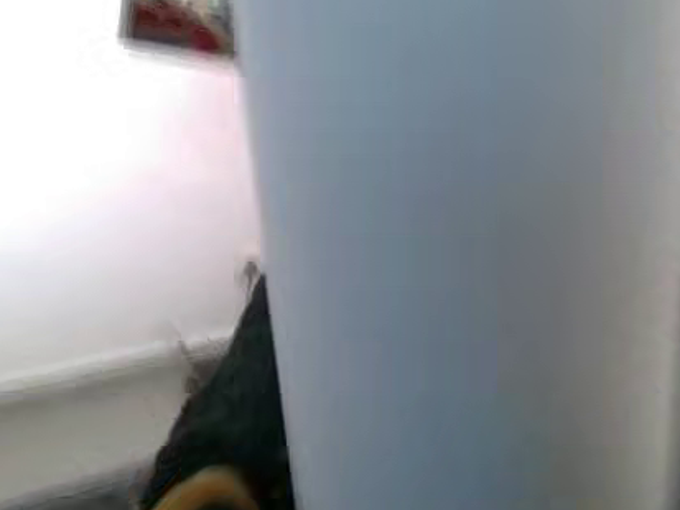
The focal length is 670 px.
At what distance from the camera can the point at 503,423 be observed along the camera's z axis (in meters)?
0.058

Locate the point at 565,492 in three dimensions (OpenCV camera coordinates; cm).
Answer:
(2.1, 2.2, 6.0)

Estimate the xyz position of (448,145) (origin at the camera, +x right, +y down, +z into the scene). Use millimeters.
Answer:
(8, -8, 51)

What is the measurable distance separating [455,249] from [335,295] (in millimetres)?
12

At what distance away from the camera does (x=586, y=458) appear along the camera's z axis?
59 mm

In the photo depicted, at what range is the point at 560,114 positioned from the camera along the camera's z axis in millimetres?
50

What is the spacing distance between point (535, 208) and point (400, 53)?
0.016 m

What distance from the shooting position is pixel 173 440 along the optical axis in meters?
0.073

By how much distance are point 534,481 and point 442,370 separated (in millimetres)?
14

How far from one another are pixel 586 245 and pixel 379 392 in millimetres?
22

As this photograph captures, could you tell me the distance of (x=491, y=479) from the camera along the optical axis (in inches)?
2.34

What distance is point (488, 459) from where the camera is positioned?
0.059 m

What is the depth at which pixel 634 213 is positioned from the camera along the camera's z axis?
0.177ft

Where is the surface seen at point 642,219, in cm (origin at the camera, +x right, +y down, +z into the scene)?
(2.5, -0.3, 5.4)

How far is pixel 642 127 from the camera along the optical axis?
0.052 metres

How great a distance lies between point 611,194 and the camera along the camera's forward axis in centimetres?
5.3
